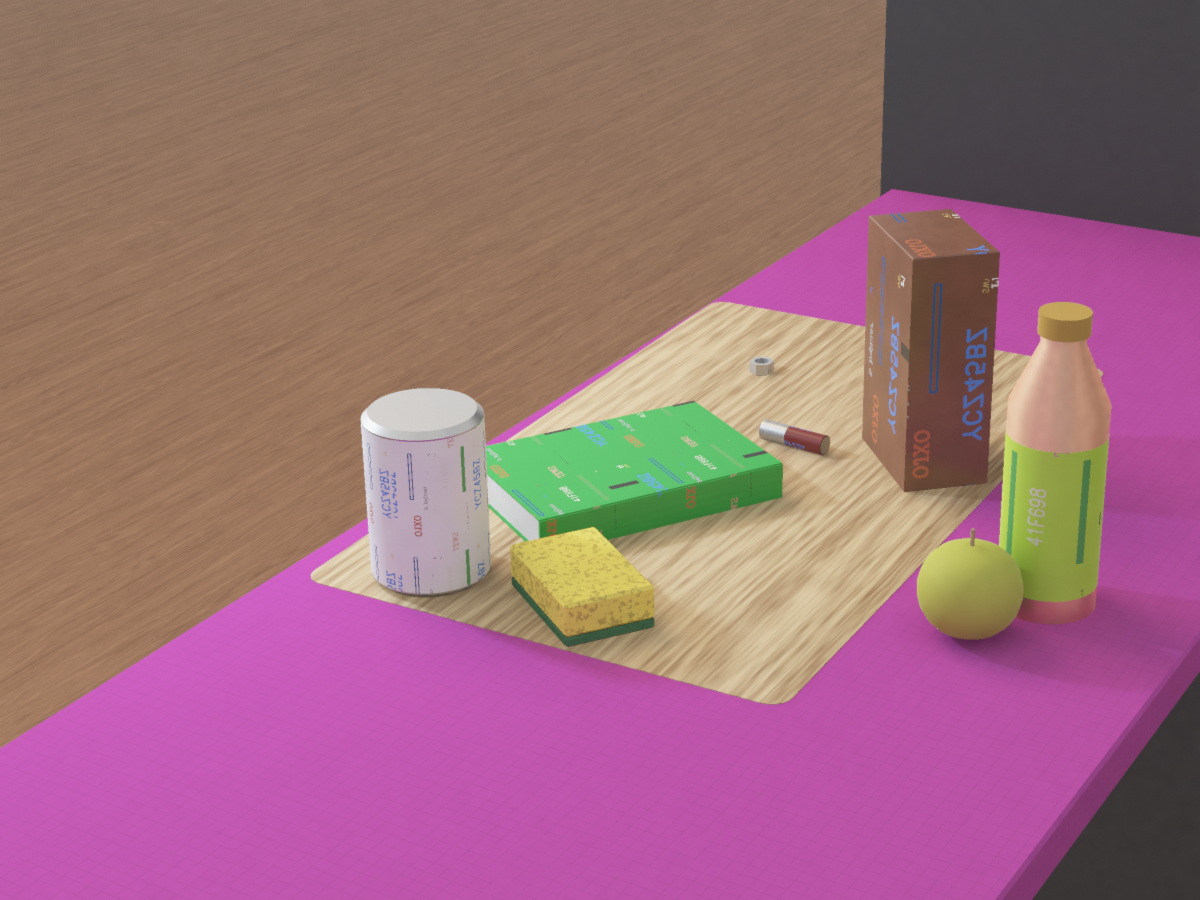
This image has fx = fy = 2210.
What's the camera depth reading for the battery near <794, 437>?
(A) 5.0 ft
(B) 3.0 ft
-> (A)
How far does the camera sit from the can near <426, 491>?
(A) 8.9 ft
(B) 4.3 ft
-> (B)
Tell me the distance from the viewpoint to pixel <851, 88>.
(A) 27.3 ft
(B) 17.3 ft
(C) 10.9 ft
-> (B)
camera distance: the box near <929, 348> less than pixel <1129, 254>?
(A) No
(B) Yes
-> (B)
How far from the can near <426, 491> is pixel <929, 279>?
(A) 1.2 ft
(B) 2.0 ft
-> (A)
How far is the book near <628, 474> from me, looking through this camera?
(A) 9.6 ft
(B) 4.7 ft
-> (B)
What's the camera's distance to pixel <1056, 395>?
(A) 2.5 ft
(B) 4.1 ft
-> (B)
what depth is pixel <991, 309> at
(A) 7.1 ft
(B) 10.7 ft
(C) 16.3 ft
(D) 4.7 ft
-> (D)
